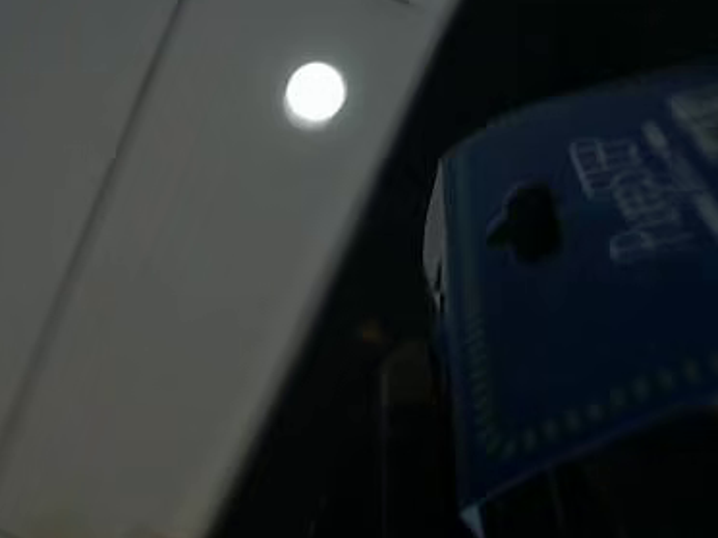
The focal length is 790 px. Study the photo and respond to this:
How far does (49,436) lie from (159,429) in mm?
121

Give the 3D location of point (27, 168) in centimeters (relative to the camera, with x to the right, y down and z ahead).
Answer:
(-35.7, -10.9, 84.6)

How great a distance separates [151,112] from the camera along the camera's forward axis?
2.763 ft

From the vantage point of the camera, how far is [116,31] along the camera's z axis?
829mm

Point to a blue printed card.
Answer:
(711, 253)

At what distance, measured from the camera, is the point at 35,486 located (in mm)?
864

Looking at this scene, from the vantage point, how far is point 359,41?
2.719 ft

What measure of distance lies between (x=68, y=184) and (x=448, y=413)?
84.3 cm

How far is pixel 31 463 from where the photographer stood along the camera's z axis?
862mm

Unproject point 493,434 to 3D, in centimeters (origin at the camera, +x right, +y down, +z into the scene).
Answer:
(1.2, 1.4, 6.8)

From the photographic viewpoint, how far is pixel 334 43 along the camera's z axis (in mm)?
829

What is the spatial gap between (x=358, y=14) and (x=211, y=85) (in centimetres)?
17.5

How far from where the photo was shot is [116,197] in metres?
0.847

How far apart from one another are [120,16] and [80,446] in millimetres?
467

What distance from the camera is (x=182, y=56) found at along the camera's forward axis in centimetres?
83.7
